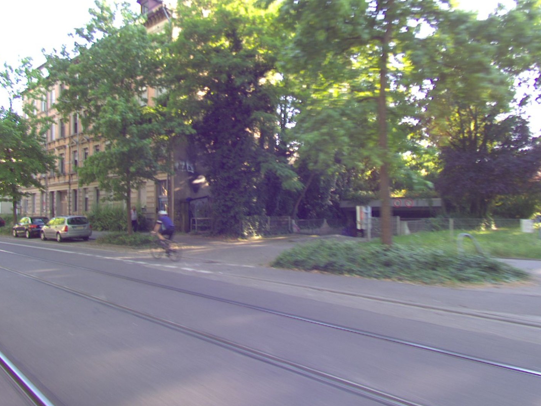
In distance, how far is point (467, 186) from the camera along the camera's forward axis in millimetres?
24188

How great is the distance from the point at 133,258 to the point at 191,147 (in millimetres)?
9600

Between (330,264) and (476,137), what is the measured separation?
20.4 m

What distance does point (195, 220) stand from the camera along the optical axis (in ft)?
87.6

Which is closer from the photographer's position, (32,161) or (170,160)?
(170,160)

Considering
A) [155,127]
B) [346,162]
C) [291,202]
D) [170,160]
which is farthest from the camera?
[291,202]

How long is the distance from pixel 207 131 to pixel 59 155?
22.3 m

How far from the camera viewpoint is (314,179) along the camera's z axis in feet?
91.5

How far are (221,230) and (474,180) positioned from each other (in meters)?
15.9

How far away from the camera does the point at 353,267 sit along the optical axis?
31.8ft

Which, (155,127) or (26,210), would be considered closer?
(155,127)

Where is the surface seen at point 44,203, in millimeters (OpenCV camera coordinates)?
(-23800, 104, 38201)

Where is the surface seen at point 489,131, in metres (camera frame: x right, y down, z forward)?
(13.69, -4.37, 25.56)

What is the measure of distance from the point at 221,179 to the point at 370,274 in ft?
45.2

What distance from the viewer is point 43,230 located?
2200 cm

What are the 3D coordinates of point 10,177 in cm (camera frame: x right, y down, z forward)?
(-1877, -177, 2608)

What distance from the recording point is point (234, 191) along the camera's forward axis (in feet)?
68.8

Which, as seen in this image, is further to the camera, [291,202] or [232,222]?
[291,202]

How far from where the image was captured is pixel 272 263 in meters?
11.2

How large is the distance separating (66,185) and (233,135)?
21926 mm

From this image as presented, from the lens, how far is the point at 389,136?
35.9 ft

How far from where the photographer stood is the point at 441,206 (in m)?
27.1

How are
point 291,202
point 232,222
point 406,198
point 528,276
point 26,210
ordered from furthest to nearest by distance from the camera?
1. point 26,210
2. point 406,198
3. point 291,202
4. point 232,222
5. point 528,276
